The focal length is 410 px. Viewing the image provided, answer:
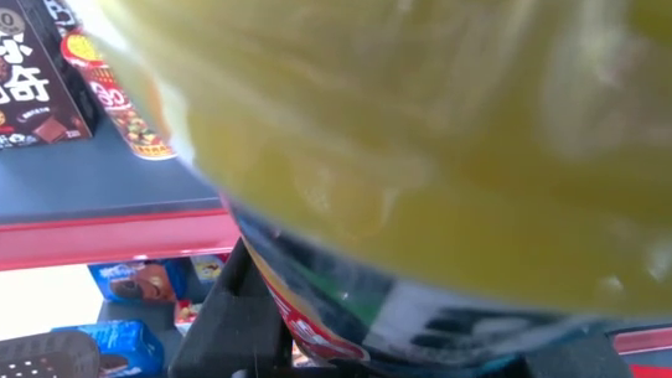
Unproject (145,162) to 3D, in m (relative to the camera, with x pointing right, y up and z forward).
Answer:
(-0.174, 0.024, 0.370)

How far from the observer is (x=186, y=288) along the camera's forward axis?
2.361 ft

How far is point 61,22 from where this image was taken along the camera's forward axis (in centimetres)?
35.1

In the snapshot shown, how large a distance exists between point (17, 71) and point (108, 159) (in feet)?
0.32

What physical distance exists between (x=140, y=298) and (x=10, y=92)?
19.82 inches

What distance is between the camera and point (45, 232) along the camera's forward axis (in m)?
0.33

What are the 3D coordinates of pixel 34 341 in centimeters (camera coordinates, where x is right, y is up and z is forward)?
(-23.7, -12.0, 31.4)

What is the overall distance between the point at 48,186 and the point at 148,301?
0.47 metres

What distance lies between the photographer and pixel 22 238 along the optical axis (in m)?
0.33

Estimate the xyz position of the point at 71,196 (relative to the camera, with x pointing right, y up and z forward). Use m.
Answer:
(-0.224, -0.006, 0.342)

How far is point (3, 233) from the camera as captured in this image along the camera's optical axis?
12.77 inches

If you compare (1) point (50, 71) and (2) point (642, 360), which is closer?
(1) point (50, 71)

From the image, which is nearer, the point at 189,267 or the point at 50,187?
the point at 50,187

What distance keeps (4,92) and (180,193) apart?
0.569 feet

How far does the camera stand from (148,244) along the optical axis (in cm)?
34.3

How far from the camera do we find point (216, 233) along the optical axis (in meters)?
0.35

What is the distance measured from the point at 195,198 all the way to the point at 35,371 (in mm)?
183

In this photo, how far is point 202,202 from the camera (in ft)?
1.12

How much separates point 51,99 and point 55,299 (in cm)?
49.8

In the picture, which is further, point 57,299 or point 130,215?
point 57,299

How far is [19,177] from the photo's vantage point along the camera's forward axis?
1.166ft
